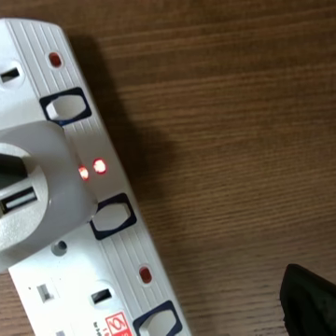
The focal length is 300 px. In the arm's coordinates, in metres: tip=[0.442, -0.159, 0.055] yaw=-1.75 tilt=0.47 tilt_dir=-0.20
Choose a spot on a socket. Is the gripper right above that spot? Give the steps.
Socket: pixel (122, 243)
Going straight down, the gripper lands at: (135, 245)
Gap right in the picture ≈ -0.006 m
Gap up in the picture ≈ 0.001 m
Picture right, in the arm's axes = (cos(yaw), sin(yaw)) = (cos(-1.75), sin(-1.75)) = (-0.178, -0.984)
Picture up, in the arm's axes = (-sin(yaw), cos(yaw)) = (0.984, -0.178)
Move = gap right · picture right + gap up · picture up = -0.006 · (-0.178, -0.984) + 0.001 · (0.984, -0.178) = (0.002, 0.006) m
New position = tip + move = (0.442, -0.159) + (0.002, 0.006) = (0.444, -0.153) m
Length of the move = √(0.002² + 0.006²) = 0.006 m
Lined up (within 0.02 m)? 0.006 < 0.02, so yes
